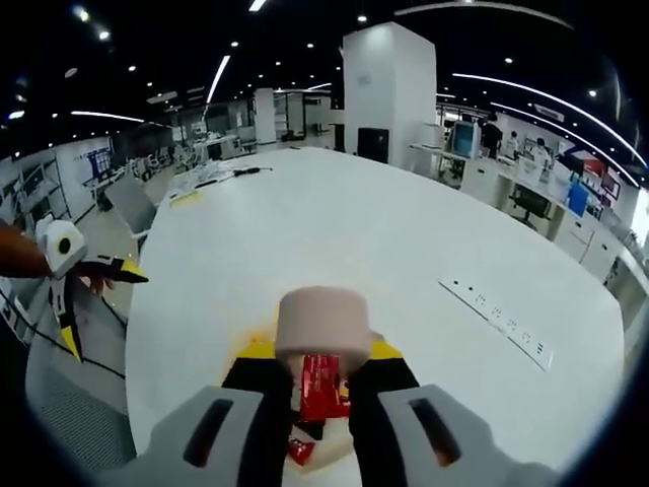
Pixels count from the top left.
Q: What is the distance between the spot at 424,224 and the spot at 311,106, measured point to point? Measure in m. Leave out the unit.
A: 6.831
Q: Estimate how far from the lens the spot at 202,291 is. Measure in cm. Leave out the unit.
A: 35.7
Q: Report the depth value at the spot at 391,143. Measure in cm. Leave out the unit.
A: 249.1
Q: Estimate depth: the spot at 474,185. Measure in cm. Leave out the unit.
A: 172.7
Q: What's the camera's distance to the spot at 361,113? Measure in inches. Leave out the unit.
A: 105.4
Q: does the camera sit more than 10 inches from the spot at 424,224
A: Yes.
